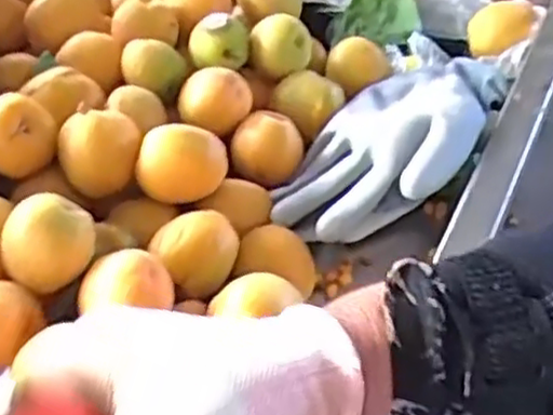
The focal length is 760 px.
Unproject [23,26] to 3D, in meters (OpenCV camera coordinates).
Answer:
(-0.188, -0.135, 0.570)

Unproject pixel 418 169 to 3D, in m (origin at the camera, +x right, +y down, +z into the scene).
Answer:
(0.089, -0.024, 0.475)

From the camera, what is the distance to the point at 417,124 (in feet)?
1.614

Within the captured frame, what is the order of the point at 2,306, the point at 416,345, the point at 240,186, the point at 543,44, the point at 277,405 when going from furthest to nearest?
the point at 543,44, the point at 240,186, the point at 2,306, the point at 416,345, the point at 277,405

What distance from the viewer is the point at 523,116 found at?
1.677 feet

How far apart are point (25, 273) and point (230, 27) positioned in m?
0.230

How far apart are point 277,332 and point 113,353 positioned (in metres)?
0.059

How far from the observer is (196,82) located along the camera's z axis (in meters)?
0.515

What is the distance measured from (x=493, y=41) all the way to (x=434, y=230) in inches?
7.18

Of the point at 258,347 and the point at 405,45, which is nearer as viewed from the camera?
the point at 258,347

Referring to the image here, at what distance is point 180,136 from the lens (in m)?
0.458

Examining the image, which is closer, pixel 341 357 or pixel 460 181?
pixel 341 357

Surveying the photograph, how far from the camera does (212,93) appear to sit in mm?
511

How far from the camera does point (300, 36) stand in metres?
0.555

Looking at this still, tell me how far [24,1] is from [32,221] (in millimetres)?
265

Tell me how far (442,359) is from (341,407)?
41 mm

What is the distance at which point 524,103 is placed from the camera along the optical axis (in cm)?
52.2

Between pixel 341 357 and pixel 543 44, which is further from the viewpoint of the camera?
pixel 543 44

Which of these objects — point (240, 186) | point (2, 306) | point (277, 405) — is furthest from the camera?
point (240, 186)

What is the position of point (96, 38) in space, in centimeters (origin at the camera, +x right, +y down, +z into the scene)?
(-12.8, -12.0, 54.4)

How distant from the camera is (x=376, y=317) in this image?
11.06 inches

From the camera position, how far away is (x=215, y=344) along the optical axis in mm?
267

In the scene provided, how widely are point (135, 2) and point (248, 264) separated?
0.219 meters
